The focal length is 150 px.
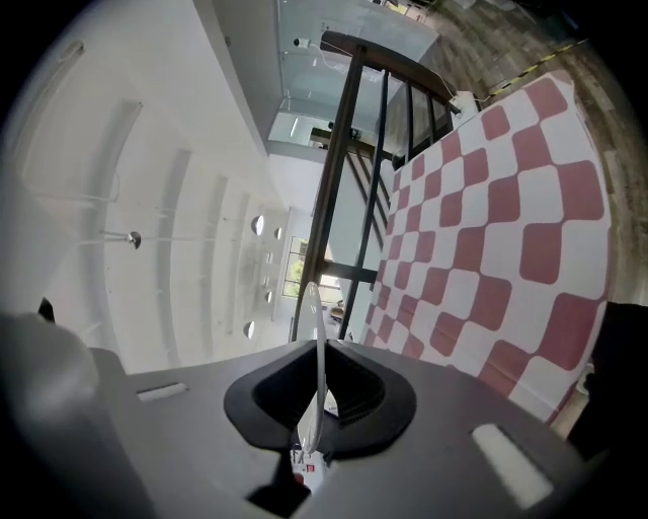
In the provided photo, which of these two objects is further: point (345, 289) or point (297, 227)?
point (297, 227)

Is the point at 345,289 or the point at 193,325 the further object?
the point at 193,325

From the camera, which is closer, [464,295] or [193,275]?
[464,295]

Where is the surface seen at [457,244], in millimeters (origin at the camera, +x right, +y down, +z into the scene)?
(280, -36, 265)

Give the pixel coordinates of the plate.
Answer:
(321, 372)

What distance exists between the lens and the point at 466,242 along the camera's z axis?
0.796 feet

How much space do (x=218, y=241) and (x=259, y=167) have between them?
89.32 inches

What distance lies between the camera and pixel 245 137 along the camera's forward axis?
185.3cm

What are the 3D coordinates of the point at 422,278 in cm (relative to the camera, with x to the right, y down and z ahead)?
(25.0, 4.2, 35.3)

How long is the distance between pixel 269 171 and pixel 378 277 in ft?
12.421

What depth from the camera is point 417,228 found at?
0.398 metres

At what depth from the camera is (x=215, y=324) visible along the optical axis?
396.8 cm

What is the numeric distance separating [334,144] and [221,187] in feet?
13.395

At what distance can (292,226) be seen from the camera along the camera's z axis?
5.689m

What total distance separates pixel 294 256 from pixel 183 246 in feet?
12.493

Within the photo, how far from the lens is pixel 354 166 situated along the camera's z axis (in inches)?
80.86

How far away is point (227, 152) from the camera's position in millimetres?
2217

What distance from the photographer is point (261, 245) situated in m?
5.550
